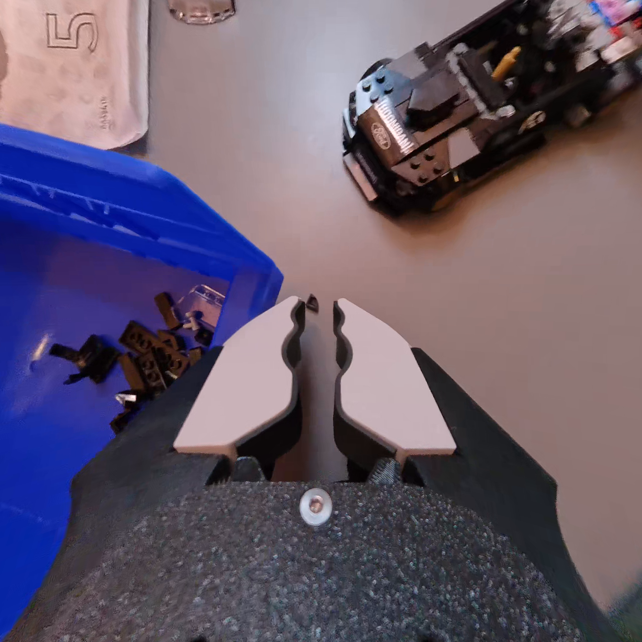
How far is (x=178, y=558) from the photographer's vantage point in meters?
0.04

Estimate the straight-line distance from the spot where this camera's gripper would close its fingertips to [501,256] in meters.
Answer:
0.11

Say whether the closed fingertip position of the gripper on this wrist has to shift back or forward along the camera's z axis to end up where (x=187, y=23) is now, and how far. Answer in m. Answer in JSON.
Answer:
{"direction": "forward", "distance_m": 0.040}

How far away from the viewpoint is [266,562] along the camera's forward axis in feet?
0.14

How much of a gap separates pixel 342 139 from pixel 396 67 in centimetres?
4.1

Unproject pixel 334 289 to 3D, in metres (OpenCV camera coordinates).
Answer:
(0.008, -0.019, 0.164)

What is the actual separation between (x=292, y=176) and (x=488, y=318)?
0.477ft

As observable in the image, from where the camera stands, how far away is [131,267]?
177mm

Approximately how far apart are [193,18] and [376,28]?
0.403 ft

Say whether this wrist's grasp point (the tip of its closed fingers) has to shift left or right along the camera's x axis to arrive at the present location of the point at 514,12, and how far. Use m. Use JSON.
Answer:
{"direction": "right", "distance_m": 0.096}

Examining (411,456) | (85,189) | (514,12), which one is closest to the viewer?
(411,456)

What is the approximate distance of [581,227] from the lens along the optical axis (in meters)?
0.15

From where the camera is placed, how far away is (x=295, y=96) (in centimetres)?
17.3

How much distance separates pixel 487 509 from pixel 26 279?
10.90 inches

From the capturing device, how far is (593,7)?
132mm

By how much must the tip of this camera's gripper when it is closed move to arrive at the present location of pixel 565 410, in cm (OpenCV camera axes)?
(13.3, 5.8, 0.2)

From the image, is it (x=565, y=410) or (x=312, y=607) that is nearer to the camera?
(x=312, y=607)

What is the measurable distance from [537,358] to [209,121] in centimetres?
24.7

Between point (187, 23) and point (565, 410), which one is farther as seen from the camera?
point (187, 23)

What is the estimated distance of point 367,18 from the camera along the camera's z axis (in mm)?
170

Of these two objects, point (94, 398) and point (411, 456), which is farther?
point (94, 398)

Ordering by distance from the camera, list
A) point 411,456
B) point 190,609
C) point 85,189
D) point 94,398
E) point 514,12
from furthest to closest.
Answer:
1. point 94,398
2. point 514,12
3. point 85,189
4. point 411,456
5. point 190,609

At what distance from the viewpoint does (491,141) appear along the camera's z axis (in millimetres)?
132

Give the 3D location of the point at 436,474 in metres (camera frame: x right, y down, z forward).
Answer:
(0.025, 0.033, 0.058)

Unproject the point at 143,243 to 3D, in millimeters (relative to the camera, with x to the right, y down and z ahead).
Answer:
(-93, -40, 140)

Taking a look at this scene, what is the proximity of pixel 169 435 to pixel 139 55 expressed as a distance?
0.814ft

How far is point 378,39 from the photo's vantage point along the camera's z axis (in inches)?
6.62
